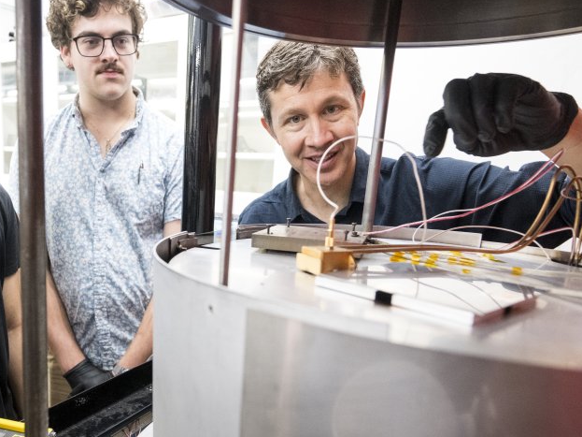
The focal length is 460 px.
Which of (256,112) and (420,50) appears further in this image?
(256,112)

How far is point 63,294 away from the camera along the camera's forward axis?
1.30 metres

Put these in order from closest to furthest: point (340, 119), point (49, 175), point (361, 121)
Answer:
point (340, 119) → point (49, 175) → point (361, 121)

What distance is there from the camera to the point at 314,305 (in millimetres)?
272

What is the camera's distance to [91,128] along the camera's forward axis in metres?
1.39

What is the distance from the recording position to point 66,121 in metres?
1.40

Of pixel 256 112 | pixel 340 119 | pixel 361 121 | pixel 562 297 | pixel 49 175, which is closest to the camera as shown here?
pixel 562 297

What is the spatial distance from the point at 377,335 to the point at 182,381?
0.14 m

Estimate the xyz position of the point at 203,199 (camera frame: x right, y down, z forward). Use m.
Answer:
(-0.14, -0.03, 0.71)

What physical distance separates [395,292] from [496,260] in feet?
0.75

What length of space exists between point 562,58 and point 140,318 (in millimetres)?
1457

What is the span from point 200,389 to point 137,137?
1.23 m

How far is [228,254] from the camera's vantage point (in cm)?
28

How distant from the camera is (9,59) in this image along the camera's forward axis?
2.94m

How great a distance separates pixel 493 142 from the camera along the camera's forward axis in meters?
0.62

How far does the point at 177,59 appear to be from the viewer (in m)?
2.62

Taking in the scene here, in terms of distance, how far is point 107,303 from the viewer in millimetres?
1265

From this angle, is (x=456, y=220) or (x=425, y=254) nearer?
(x=425, y=254)

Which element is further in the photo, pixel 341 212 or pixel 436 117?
pixel 341 212

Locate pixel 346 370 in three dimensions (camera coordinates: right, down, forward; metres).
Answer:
(0.03, 0.07, 0.22)

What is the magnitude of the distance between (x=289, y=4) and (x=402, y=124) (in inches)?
51.6

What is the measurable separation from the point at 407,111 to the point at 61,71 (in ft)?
6.93

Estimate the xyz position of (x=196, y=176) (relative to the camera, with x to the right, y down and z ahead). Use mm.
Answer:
(-153, -66, 726)
